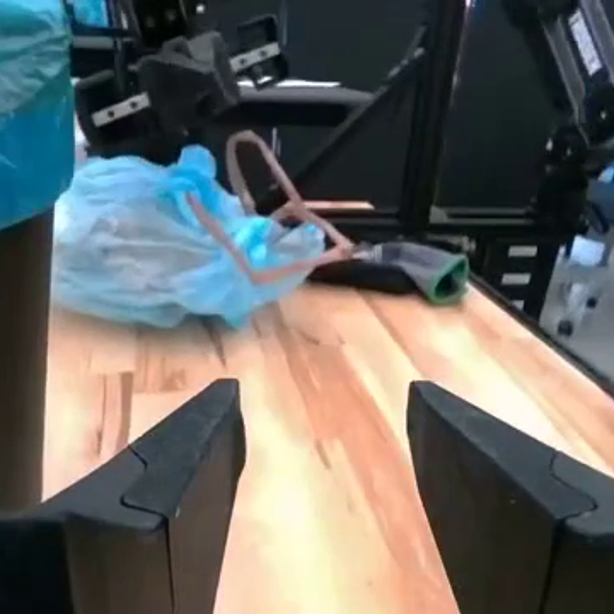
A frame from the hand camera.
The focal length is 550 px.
Range to the bag at column 169, row 253? Give it in centimetres.
=> 46.0
Could you tell me how far to the left or right the bag at column 169, row 253 is from the fingers? Give it in centimetres.
=> 10.5 to the left
